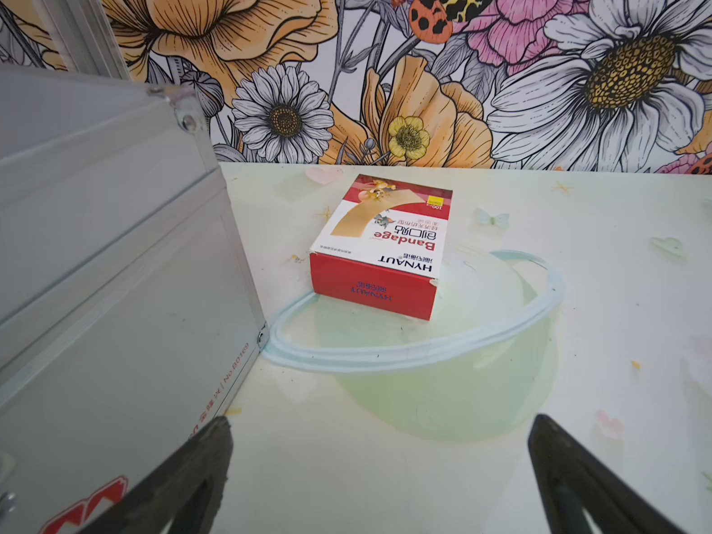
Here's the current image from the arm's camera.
[request] Find the gripper displacement, left-right and up-down in the camera view, that aligns it with the silver metal case seen at (91, 262).
A. right: 3.7 in and up: 1.7 in
B. left: 3.7 in and up: 1.7 in
C. left: 3.7 in and down: 1.7 in
D. right: 3.7 in and down: 1.7 in
[reply] B
[request] What's the remaining forward stroke to the silver metal case seen at (91, 262)?
A. 1.6 in
B. 1.0 in
[reply] B
[request] Are the gripper fingertips closer than 10 in to the red-and-white bandage box seen at (382, 244)?
A. No
B. Yes
[reply] B
